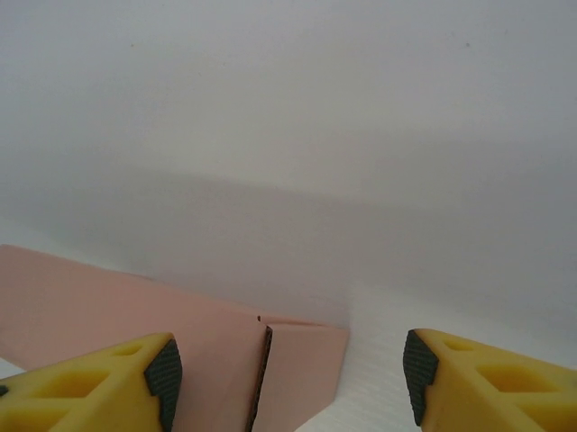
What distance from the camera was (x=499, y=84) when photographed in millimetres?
201

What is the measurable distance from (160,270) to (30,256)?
0.272 feet

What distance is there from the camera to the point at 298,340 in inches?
5.10

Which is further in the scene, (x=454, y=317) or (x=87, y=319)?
(x=454, y=317)

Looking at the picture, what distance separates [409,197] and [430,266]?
0.134ft

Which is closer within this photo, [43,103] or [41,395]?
[41,395]

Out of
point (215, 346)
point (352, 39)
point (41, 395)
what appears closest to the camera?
point (41, 395)

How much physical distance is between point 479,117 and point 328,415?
0.185 m

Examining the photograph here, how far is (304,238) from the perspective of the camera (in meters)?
0.218

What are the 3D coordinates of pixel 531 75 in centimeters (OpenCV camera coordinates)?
(13.6, -7.9, 19.6)

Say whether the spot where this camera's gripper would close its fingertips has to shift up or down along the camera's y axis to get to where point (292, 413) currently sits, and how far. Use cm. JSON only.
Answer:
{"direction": "down", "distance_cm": 4.3}

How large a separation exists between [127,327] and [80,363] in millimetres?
54

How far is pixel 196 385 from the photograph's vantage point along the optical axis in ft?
0.319

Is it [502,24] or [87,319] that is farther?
[502,24]

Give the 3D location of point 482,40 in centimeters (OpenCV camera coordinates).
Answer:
(11.7, -10.7, 21.3)

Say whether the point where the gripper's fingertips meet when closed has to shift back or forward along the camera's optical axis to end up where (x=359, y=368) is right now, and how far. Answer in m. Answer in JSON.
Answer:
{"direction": "forward", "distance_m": 0.092}

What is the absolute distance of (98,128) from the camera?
322 mm

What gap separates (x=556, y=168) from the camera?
0.587 feet

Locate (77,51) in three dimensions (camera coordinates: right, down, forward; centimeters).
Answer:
(-22.8, -17.5, 37.2)

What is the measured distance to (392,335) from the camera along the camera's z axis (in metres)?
0.185

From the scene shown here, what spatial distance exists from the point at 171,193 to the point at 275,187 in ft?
0.282

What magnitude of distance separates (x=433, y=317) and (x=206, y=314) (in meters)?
0.121

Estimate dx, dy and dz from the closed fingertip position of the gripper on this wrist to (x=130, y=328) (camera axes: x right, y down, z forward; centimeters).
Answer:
(-5.8, 0.4, 3.1)

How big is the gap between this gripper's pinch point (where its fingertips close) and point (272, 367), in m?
0.025

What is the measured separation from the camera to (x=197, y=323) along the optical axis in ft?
0.375

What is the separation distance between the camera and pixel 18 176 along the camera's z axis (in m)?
0.347

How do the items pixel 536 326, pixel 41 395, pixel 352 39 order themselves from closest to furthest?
pixel 41 395, pixel 536 326, pixel 352 39
